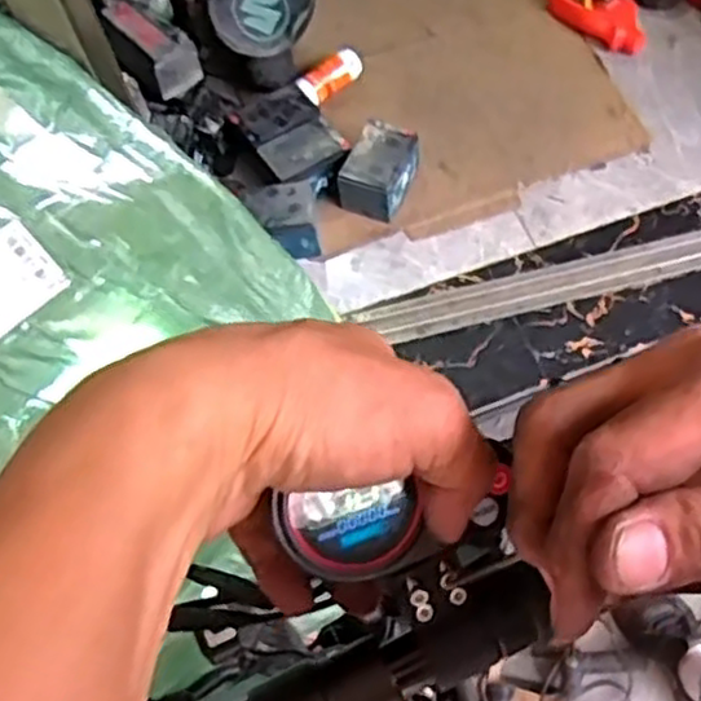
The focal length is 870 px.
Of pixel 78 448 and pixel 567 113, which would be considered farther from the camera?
pixel 567 113

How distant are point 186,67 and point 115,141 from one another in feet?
2.485

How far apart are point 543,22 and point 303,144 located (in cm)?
66.0

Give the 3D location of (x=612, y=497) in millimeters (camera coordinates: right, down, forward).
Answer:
(69, 38, 218)

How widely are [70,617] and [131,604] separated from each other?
0.016m

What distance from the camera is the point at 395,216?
164.7 cm

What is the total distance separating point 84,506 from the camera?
0.642 ft

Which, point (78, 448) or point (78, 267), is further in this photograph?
point (78, 267)

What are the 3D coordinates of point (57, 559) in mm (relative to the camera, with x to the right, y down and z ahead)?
(-59, 43, 186)

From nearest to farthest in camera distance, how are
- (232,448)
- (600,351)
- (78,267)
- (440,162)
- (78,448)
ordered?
(78,448) < (232,448) < (78,267) < (600,351) < (440,162)

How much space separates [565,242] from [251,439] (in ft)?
4.666

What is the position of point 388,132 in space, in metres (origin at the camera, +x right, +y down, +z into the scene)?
(0.077, -0.395, 1.621)

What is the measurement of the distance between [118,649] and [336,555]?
125 millimetres

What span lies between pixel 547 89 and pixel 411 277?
1.811ft

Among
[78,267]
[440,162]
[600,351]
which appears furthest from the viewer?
[440,162]

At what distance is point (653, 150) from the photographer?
1664mm

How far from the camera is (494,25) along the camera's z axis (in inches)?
73.57

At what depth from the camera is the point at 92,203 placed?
0.868 m

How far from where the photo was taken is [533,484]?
0.245 metres

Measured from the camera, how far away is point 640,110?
1.726m

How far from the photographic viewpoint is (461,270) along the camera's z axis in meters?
1.562

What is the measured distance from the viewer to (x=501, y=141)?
5.590ft

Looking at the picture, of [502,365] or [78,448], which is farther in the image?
[502,365]
